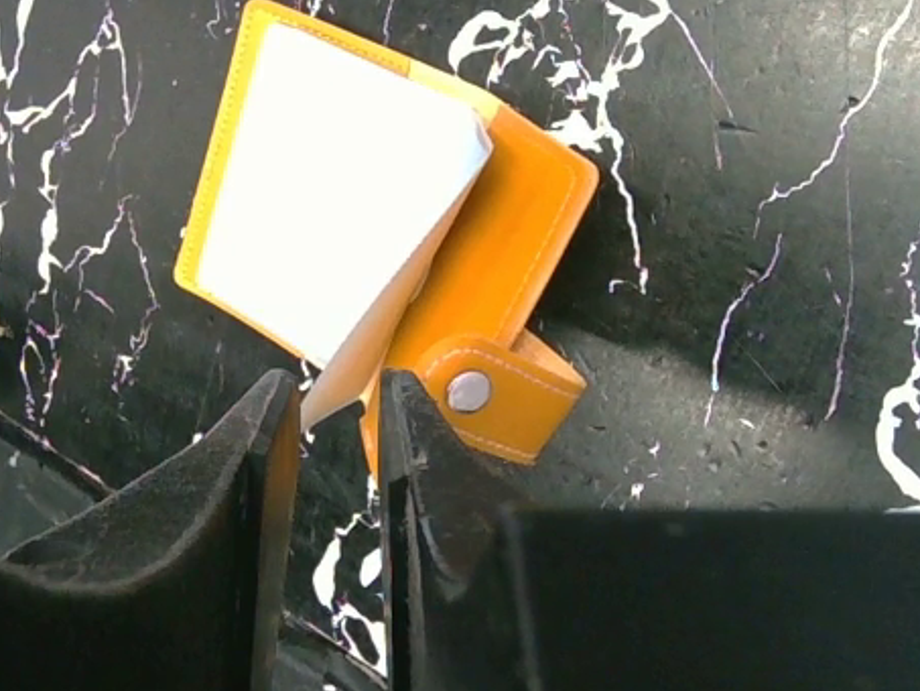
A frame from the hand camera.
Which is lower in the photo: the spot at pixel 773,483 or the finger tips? the spot at pixel 773,483
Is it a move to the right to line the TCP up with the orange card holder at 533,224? yep
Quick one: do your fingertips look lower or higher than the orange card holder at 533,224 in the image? lower
